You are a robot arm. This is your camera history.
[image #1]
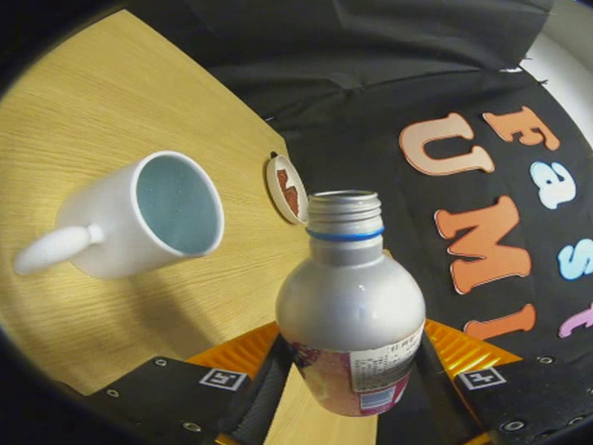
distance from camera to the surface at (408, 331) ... 0.093 meters
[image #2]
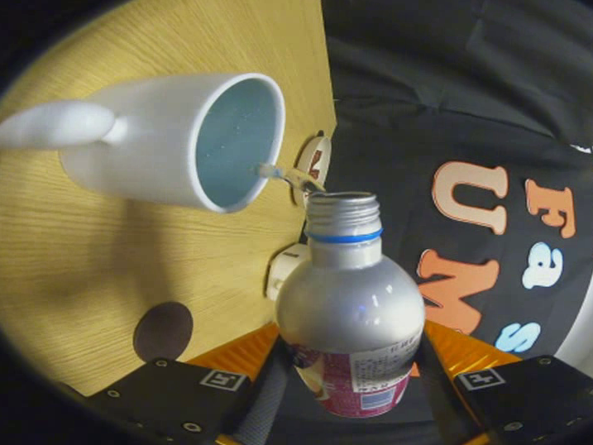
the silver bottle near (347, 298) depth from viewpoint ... 0.095 meters
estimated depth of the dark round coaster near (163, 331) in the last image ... 0.240 meters
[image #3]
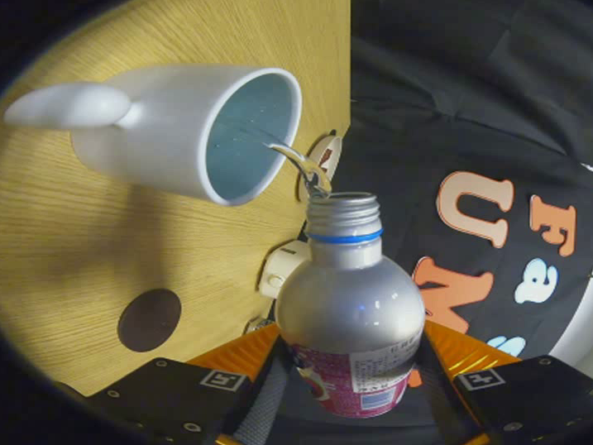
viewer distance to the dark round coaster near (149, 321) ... 0.235 meters
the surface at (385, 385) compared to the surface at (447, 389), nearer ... The surface at (447, 389)
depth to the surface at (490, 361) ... 0.072 meters
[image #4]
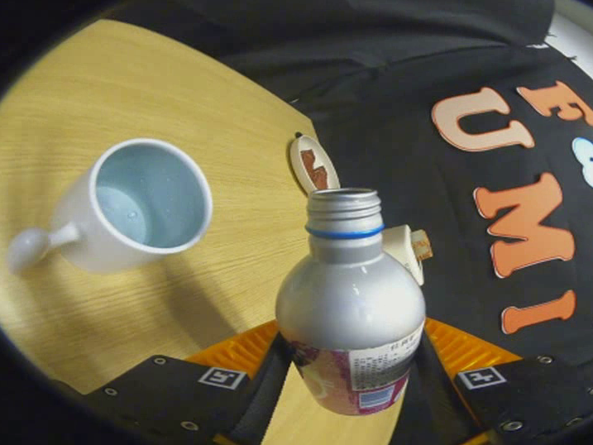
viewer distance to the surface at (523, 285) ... 0.547 meters
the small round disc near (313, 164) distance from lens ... 0.632 meters
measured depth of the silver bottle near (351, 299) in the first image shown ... 0.093 meters
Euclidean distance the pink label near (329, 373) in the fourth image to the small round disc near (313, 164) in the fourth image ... 0.583 meters
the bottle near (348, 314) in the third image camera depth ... 0.092 meters
